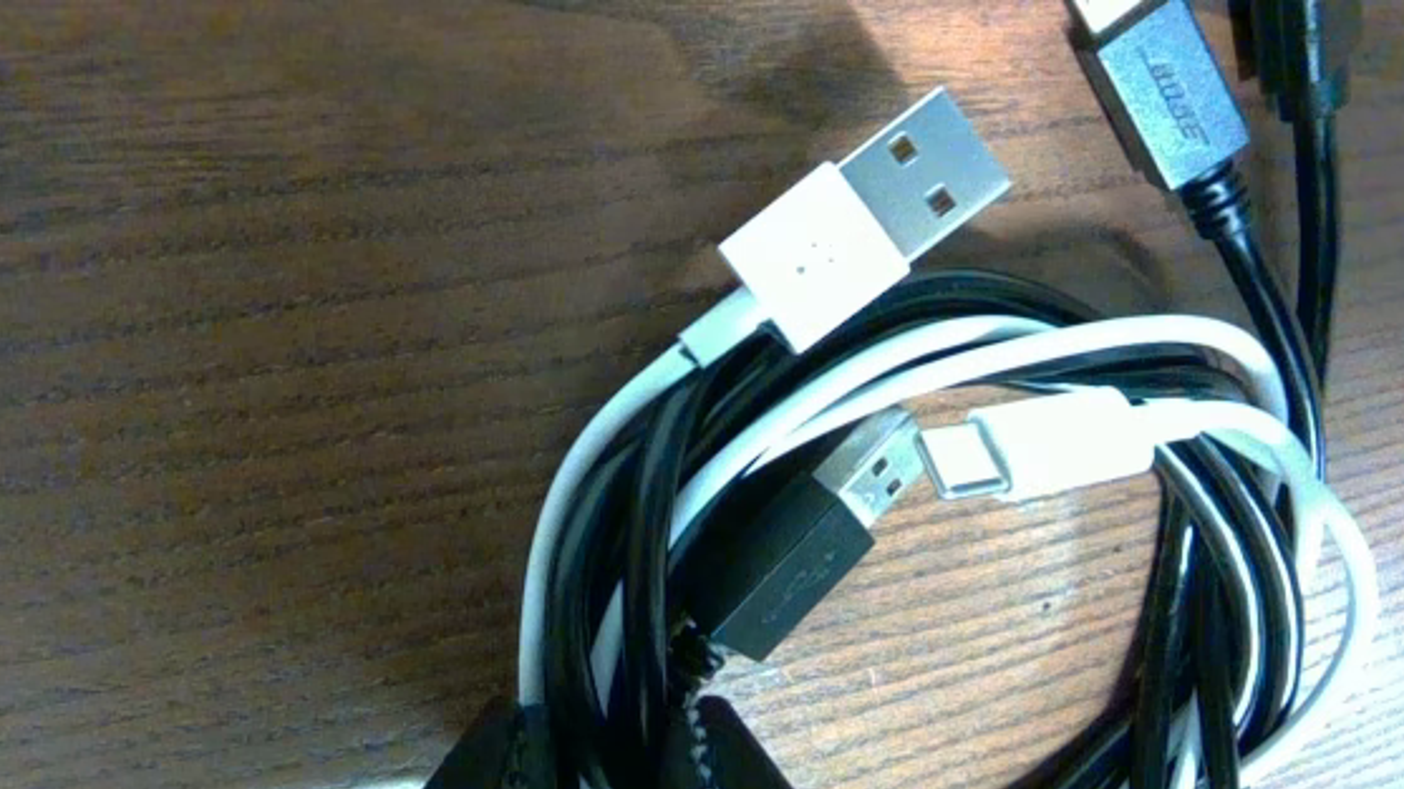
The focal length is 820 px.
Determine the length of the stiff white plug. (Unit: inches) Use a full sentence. A ruler laid along the stiff white plug would read about 1.1 inches.
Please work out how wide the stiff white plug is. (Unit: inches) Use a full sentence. The width across the stiff white plug works out to 0.5 inches.
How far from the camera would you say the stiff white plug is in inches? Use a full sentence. The depth of the stiff white plug is 3.1 inches.
